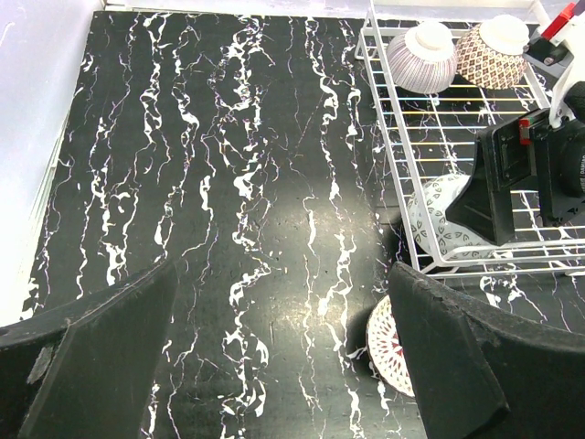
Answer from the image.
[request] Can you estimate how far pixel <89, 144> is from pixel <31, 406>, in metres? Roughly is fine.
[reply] 0.52 metres
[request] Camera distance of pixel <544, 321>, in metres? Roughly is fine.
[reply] 0.44 metres
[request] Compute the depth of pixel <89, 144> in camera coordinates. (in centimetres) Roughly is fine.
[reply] 50 centimetres
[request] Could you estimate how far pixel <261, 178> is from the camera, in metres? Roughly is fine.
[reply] 0.50 metres
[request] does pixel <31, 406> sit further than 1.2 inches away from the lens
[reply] Yep
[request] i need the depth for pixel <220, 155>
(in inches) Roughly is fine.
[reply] 20 inches
